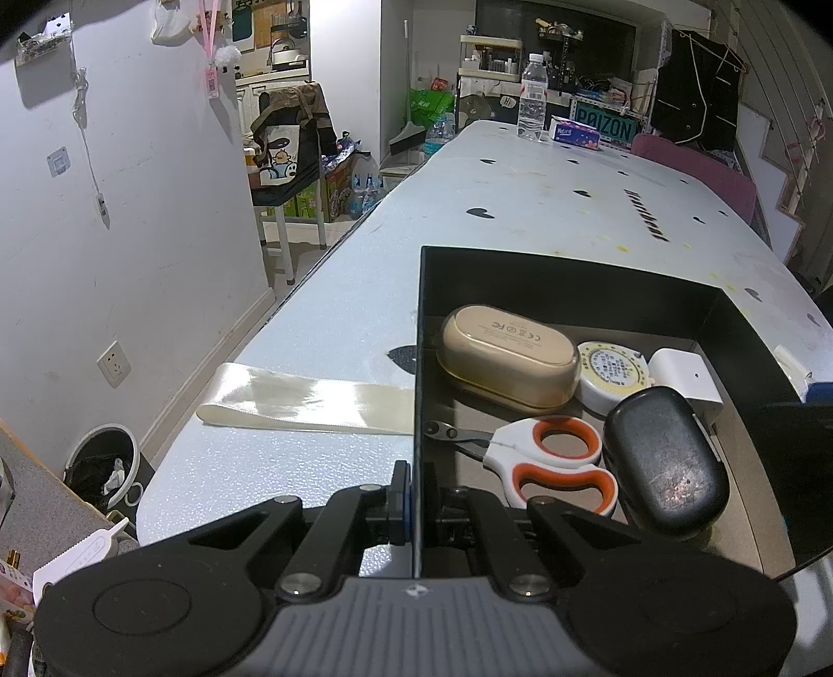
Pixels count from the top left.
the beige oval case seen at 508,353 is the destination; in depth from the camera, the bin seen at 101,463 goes closer
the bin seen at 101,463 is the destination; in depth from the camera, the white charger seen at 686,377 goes farther
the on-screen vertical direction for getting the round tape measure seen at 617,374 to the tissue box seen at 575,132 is up
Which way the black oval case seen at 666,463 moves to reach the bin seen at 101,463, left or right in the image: left.
